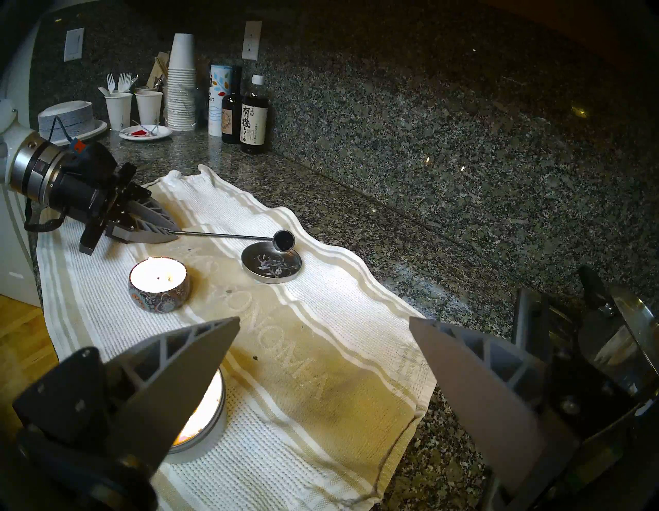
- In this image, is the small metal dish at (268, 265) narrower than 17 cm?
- Yes
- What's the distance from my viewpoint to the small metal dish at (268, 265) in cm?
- 34 cm
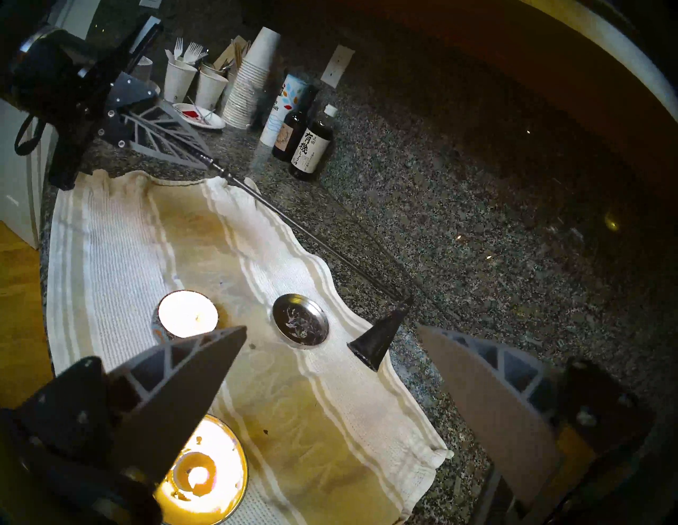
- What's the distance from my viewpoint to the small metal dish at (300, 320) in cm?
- 34 cm
